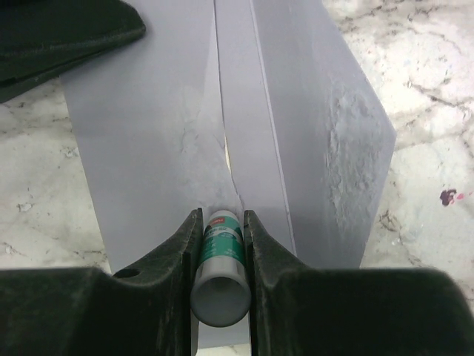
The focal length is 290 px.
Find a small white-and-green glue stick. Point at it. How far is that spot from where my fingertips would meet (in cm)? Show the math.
Where the fingertips would meet: at (227, 218), depth: about 14.9 cm
Small white-and-green glue stick: at (221, 256), depth: about 10.3 cm
Ahead = object depth - fingertip depth = 10.3 - 14.9 = -4.6 cm
Right of the fingertips: about -0.1 cm
Down from the fingertips: about 0.8 cm
Total distance = sqrt(ahead^2 + right^2 + down^2) = sqrt((-4.6)^2 + (-0.1)^2 + 0.8^2) = 4.7 cm
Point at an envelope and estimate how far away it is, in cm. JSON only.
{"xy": [311, 126], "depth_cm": 15.5}
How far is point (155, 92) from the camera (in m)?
0.157
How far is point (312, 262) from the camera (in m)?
0.165
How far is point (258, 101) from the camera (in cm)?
15.5
